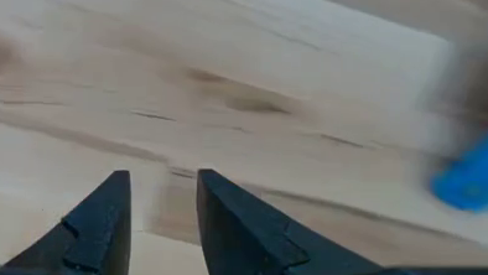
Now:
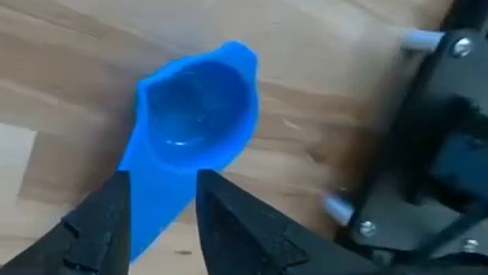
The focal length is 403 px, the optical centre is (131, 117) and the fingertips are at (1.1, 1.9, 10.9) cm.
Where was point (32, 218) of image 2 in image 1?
[429, 132]
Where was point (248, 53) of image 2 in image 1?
out of view
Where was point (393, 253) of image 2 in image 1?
out of view
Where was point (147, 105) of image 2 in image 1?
out of view
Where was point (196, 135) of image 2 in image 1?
out of view
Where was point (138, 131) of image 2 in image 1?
out of view
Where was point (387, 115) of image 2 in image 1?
out of view
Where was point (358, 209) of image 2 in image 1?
out of view
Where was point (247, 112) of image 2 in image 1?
out of view
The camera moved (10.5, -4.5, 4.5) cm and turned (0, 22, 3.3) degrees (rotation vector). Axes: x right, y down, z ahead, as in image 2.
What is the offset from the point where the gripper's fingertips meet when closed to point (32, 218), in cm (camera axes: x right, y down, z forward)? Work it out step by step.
In image 1: (429, 132)
Lens distortion: small
Corrected for the turn = (429, 132) rotated by (0, -22, -3.3) degrees = (235, 119)
Shift in x = 235 − 32 = 203 px
Pixels from centre = 235 − 131 = 104 px
Depth = (focal length × move right − pixels from centre × move ahead) ÷ shift = (403 × 10.5 − 104 × 4.5) ÷ 203 = (4231.5 − 468) ÷ 203 = 3763.5 ÷ 203 = 18.5 cm
Right of the camera = (x − centre x) × depth ÷ focal length = (32 − 131) × 18.5 ÷ 403 = -4.5 cm
Down from the camera = (y − centre y) × depth ÷ focal length = (218 − 117) × 18.5 ÷ 403 = 4.6 cm
Offset = (right, down, depth) − fingertips = (-4.5, 4.6, 18.5) − (1.1, 1.9, 10.9) = (-5.6, 2.7, 7.6) cm
Is that point where the fingertips would close? no
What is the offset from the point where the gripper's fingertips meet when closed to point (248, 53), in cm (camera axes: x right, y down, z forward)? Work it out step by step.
In image 1: out of view, so can't triangulate
Depth ≈ 16.5 cm
Right of the camera = (x − centre x) × depth ÷ focal length = (248 − 131) × 16.5 ÷ 403 = 4.8 cm
Down from the camera = (y − centre y) × depth ÷ focal length = (53 − 117) × 16.5 ÷ 403 = -2.6 cm
Offset = (right, down, depth) − fingertips = (4.8, -2.6, 16.5) − (1.1, 1.9, 10.9) = (3.7, -4.5, 5.6) cm
Is that point where the fingertips would close? no
